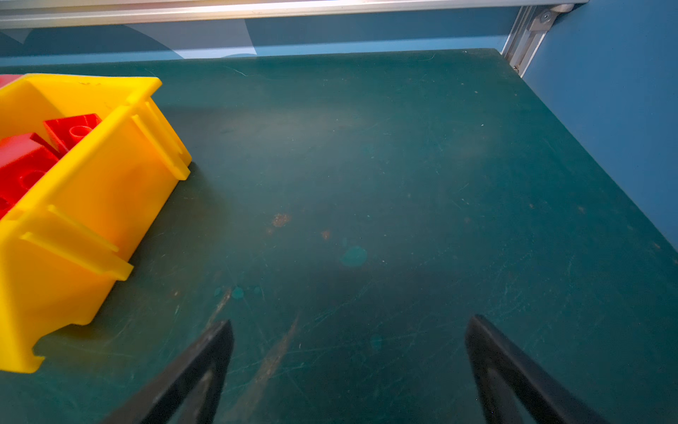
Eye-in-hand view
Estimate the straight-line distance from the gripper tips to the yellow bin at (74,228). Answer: About 150 millimetres.
